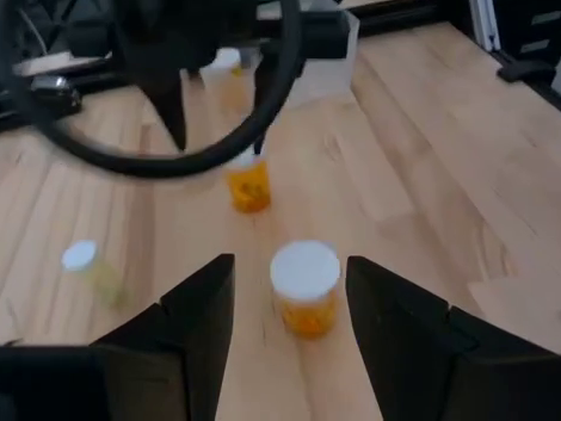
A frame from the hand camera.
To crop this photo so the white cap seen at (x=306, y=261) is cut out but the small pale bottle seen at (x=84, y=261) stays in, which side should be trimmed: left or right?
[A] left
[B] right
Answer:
B
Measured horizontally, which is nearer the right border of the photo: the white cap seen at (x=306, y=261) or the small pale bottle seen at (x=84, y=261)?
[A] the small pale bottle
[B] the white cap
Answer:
B
